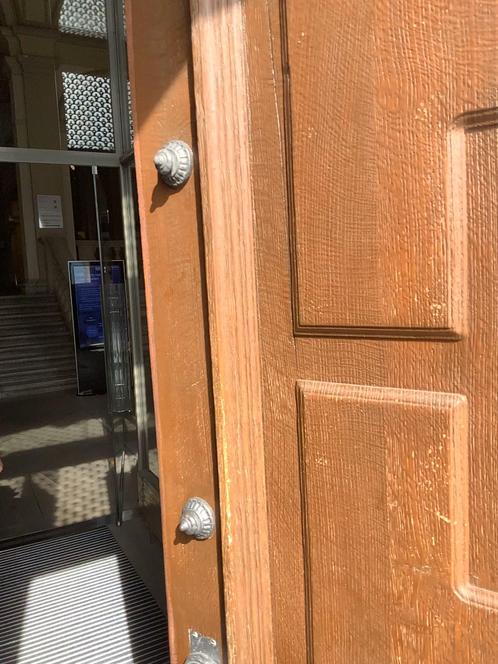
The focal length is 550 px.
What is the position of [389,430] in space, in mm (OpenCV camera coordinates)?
(163, 123, 639)

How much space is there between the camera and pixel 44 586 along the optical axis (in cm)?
284

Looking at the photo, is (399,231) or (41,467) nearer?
(399,231)

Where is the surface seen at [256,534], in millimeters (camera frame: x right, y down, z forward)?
(12, 295, 777)

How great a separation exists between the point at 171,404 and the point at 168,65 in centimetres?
48

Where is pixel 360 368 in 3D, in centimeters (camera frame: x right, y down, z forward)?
(14, 5, 67)

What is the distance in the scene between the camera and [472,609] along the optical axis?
61 centimetres

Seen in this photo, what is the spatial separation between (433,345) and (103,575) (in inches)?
110

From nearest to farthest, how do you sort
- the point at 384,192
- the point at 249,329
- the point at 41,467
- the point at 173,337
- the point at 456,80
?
1. the point at 456,80
2. the point at 384,192
3. the point at 249,329
4. the point at 173,337
5. the point at 41,467

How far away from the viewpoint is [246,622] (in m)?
0.79

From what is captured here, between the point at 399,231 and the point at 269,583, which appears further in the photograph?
the point at 269,583

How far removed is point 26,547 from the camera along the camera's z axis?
325 centimetres

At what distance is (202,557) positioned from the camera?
0.85 m

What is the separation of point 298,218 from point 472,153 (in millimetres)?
207

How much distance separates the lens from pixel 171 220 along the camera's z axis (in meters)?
0.79

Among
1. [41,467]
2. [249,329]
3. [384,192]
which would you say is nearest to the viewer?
[384,192]

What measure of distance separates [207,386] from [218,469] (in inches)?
4.7

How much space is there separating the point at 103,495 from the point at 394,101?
3879 millimetres

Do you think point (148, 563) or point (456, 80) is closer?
point (456, 80)

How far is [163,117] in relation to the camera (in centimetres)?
77

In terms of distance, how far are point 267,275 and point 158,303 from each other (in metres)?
0.20

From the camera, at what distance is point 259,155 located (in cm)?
71

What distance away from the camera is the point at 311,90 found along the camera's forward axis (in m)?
0.64
